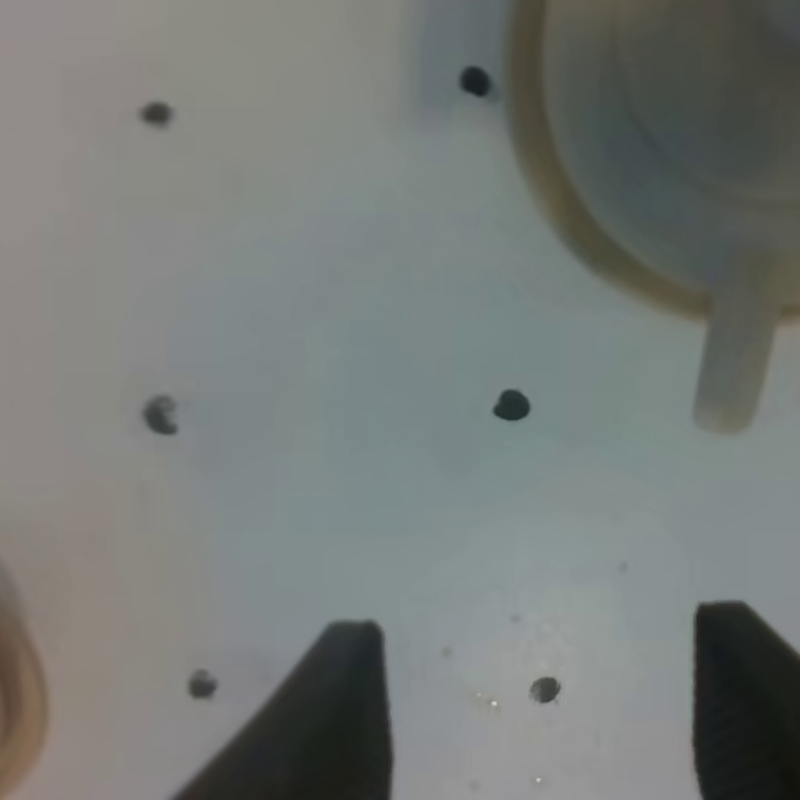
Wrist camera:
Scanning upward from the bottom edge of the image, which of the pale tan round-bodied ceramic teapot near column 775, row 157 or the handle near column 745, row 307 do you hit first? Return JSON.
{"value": "the handle"}
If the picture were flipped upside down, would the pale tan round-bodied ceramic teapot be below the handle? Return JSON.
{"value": "yes"}
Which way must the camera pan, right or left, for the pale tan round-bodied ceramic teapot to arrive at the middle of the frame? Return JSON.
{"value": "right"}
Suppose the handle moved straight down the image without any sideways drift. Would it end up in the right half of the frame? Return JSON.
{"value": "yes"}
